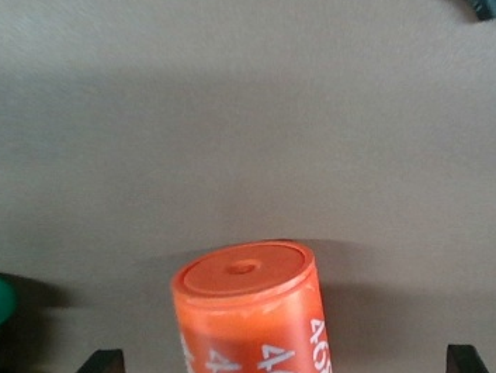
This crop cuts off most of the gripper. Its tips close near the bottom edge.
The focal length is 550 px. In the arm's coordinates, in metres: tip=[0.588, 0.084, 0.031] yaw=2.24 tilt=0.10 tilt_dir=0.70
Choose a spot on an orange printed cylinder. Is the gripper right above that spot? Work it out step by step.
Orange printed cylinder: at (257, 358)
Where the gripper would land: (289, 360)
Offset right in the image ≈ -0.008 m
Offset up in the image ≈ 0.006 m
Image right, in the arm's axes = (cos(yaw), sin(yaw)) = (cos(2.24), sin(2.24)) = (-0.620, 0.784)
Image up, in the arm's axes = (-sin(yaw), cos(yaw)) = (-0.784, -0.620)
Move = offset right × image right + offset up × image up = -0.008 × (-0.620, 0.784) + 0.006 × (-0.784, -0.620) = (0.000, -0.010) m
New position = tip + move = (0.588, 0.084) + (0.000, -0.010) = (0.588, 0.074) m
Length of the move = √(0.000² + (-0.010)²) = 0.010 m
Lined up (within 0.02 m)? 0.010 < 0.02, so yes
